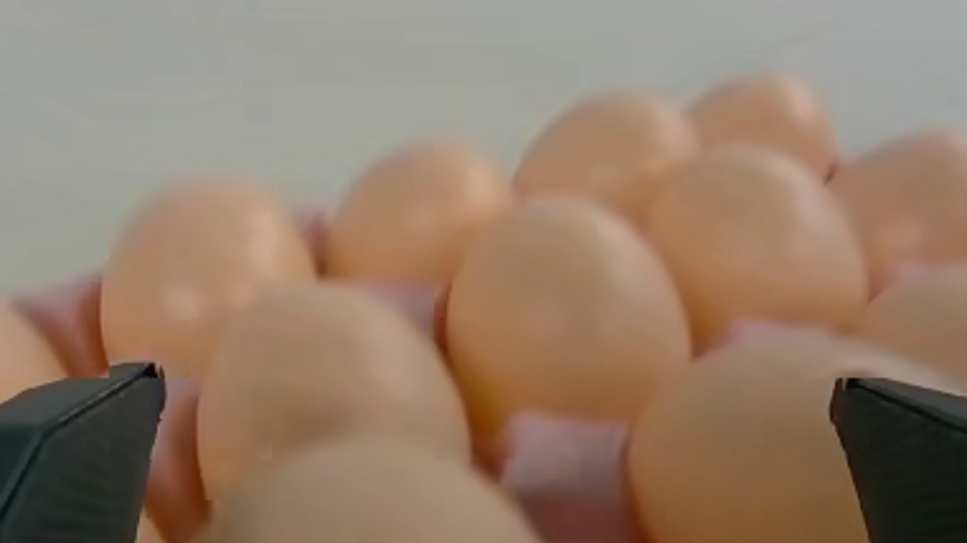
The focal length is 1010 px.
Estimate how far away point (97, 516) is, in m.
0.08
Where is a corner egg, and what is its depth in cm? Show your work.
Position in the image: (567, 323)
Edges: (449, 326), (675, 297)
Apparent span = sqrt((675 - 449)^2 + (326 - 297)^2) = 228 px
Real span ≈ 3.5 cm
Depth = focal length * real span / apparent span = 1010 * 3.5 / 228 = 15.5 cm
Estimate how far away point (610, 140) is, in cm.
20.5
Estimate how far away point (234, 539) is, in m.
0.10
